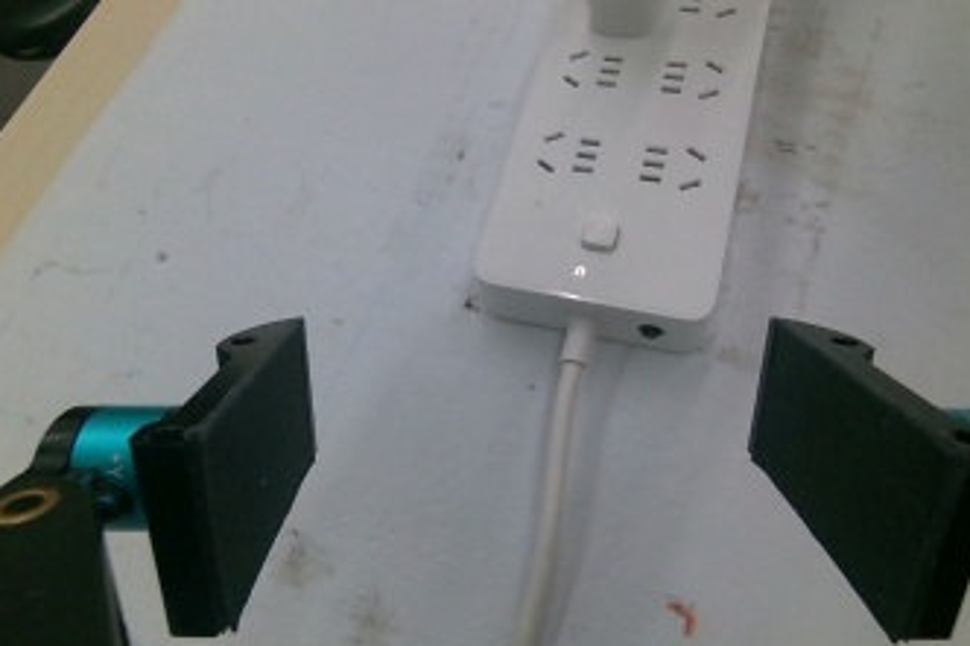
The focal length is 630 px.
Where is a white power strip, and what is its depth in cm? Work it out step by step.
Location: (606, 226)
Opposite edges: (516, 139), (737, 179)
Size in pixels = √((737 − 516)² + (179 − 139)²) = 225 px
True size ≈ 8.4 cm
Distance = focal length × true size / size in pixels = 630 × 8.4 / 225 = 23.5 cm
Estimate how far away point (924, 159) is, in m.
0.246
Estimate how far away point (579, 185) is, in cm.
23.5
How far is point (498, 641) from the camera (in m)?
0.203
